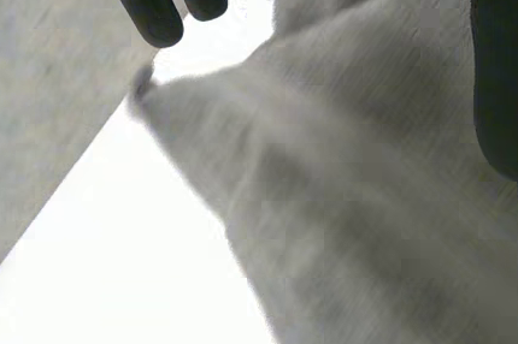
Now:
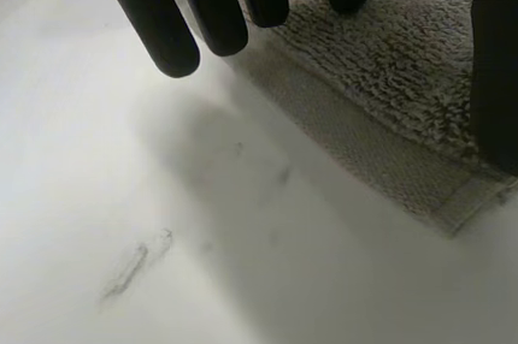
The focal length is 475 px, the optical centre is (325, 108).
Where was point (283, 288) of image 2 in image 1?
out of view
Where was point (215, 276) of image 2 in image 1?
out of view
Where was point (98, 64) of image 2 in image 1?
[173, 214]
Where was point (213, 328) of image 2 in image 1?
out of view
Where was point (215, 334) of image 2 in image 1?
out of view
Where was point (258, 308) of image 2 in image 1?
out of view
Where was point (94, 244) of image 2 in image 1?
out of view
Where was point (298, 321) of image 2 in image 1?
out of view
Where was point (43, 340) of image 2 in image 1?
out of view
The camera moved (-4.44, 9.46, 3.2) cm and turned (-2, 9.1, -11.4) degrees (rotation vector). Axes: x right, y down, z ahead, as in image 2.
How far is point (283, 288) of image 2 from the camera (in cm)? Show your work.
Same point in image 1: out of view, so can't triangulate
Estimated depth ≈ 29.0 cm
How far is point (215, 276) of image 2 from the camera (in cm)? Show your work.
Same point in image 1: out of view, so can't triangulate
Estimated depth ≈ 30.6 cm
